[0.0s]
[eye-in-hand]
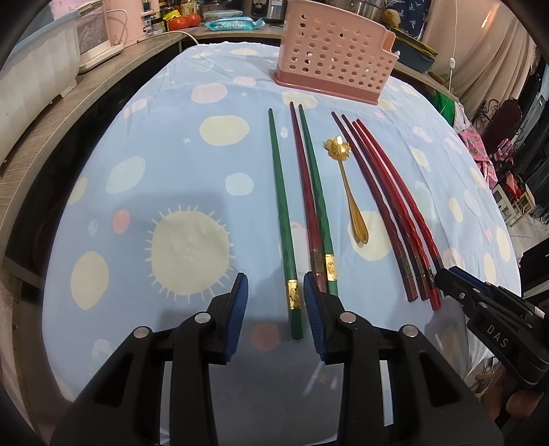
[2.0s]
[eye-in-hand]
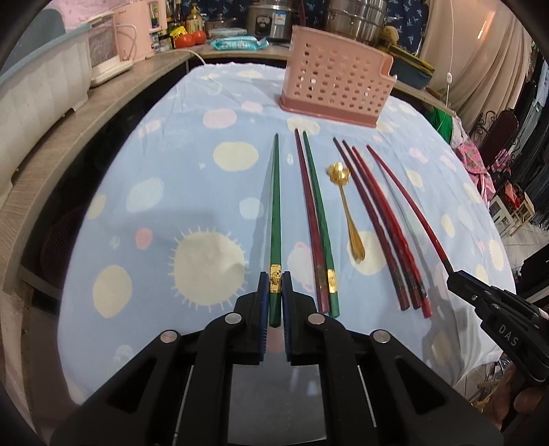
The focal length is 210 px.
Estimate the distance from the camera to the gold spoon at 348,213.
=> 0.208 metres.
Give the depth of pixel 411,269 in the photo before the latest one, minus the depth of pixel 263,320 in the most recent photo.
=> 0.077 metres.
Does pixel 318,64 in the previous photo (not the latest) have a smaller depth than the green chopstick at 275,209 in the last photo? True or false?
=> False.
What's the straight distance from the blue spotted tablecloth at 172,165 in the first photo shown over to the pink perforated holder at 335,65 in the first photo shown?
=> 0.263 metres.
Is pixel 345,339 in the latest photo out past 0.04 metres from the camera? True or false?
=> True.
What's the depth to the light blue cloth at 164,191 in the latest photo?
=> 0.193 metres.
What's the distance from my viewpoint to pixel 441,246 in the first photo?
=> 0.169 metres.
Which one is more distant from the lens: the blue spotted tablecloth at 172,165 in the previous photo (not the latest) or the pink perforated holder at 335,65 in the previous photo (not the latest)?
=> The pink perforated holder.
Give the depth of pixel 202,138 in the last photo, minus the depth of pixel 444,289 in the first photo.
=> 0.112 metres.
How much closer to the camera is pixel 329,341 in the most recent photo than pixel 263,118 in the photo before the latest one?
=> 0.159 metres.
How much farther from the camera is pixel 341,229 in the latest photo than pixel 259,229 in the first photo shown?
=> 0.043 metres.
